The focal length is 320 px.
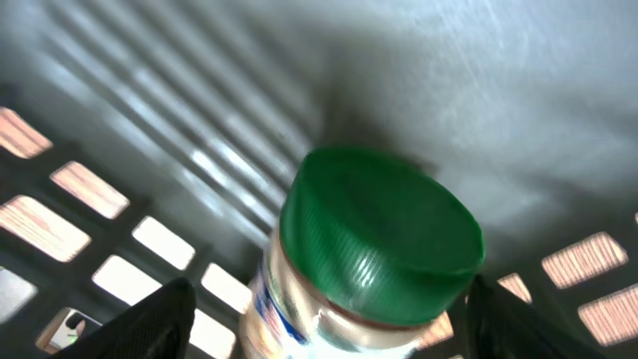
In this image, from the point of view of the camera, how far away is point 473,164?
142 millimetres

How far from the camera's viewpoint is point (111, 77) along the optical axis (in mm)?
136

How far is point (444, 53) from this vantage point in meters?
0.124

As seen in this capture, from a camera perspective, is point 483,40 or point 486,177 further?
point 486,177

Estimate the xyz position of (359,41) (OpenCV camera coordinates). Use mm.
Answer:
(15, -54, 125)

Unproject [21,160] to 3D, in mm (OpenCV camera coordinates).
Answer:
(-110, -7, 118)

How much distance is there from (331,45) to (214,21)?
0.154 feet

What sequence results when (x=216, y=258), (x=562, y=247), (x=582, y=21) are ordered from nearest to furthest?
1. (x=582, y=21)
2. (x=562, y=247)
3. (x=216, y=258)

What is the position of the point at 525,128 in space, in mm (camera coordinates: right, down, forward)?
(85, -22, 133)

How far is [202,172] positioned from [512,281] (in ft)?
0.487

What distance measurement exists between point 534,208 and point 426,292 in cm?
8.9

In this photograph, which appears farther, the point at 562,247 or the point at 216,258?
the point at 216,258

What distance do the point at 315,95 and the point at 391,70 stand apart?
3.2 centimetres

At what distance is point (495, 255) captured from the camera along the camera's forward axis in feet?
0.499

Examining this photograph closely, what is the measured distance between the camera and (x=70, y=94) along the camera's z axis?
138mm

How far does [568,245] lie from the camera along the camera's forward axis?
0.134m

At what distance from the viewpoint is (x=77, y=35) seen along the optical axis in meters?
0.129

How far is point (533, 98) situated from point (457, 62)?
3.5 centimetres

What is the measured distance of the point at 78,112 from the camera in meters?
0.141

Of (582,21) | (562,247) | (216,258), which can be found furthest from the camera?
(216,258)

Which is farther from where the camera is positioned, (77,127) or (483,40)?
(77,127)

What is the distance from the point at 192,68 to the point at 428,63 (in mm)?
95

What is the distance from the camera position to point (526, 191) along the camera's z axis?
0.145m
